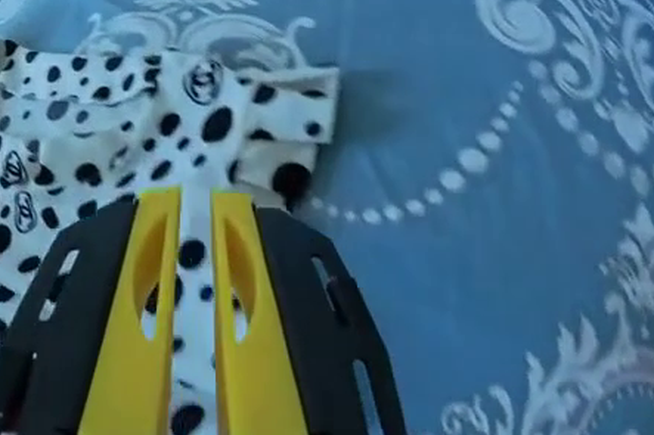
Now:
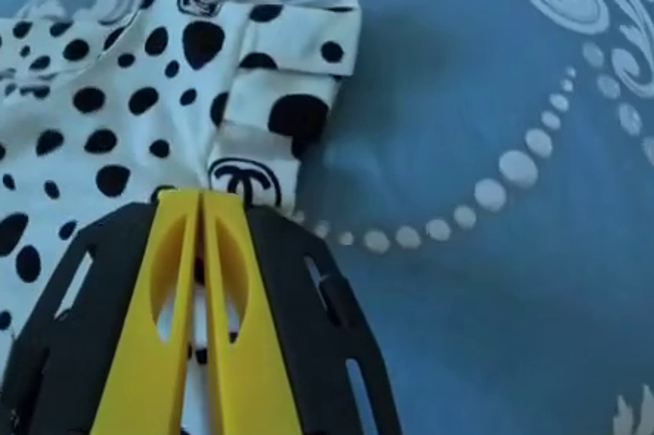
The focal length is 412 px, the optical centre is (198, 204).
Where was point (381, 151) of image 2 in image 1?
[372, 154]
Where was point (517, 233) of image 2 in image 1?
[472, 206]
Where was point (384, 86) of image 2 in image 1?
[373, 106]
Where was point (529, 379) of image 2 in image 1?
[486, 308]
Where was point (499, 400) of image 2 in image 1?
[465, 323]
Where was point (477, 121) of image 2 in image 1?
[441, 128]
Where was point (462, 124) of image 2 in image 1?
[430, 131]
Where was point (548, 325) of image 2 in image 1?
[498, 270]
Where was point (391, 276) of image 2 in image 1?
[381, 239]
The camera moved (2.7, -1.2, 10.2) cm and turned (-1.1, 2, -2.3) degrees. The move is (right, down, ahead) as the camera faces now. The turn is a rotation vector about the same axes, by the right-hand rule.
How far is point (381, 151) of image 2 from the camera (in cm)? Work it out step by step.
Same point in image 1: (372, 154)
Lens distortion: too large to triangulate
Depth ~ 23.4 cm
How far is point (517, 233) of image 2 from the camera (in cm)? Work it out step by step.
Same point in image 1: (472, 206)
Lens distortion: too large to triangulate
Depth ~ 19.2 cm
